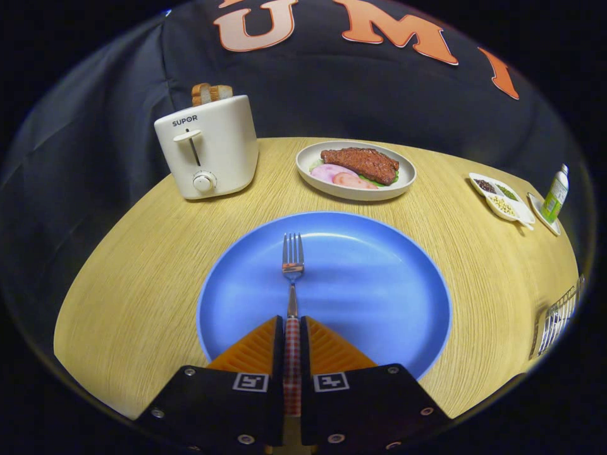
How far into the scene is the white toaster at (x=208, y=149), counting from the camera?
Close to 232 millimeters.
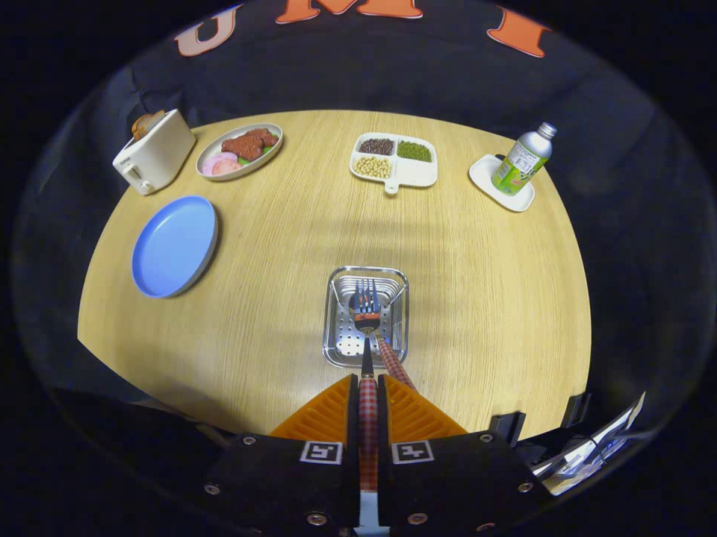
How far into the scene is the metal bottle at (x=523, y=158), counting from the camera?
Close to 273 millimeters.
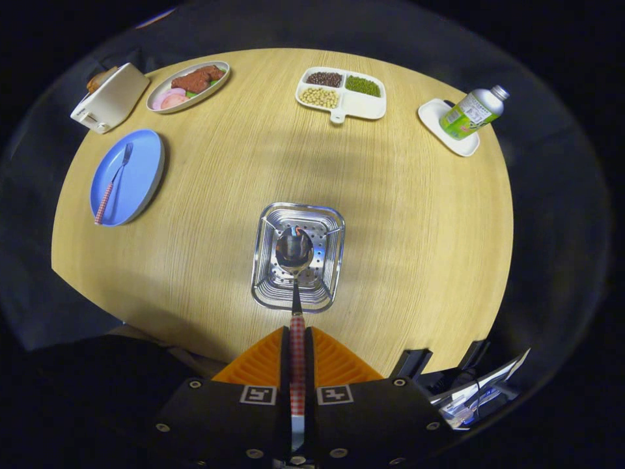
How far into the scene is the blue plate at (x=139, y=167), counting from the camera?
Close to 268 millimeters.
